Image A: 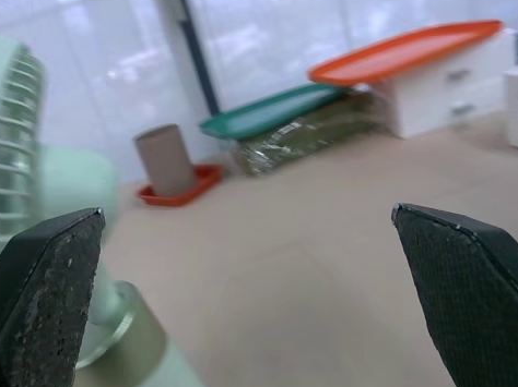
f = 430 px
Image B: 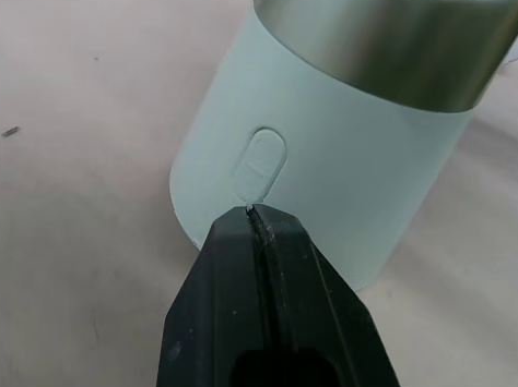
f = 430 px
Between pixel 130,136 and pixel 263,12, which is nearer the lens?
pixel 263,12
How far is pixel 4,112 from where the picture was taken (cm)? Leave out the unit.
15.4
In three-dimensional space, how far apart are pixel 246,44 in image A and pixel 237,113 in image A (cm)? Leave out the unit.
19.8
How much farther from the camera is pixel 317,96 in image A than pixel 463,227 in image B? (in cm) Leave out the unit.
42.4
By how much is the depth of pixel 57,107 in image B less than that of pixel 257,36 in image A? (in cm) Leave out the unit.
67.8
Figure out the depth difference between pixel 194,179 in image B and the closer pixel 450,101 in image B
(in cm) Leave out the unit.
2.3
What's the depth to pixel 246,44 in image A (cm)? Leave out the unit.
84.4
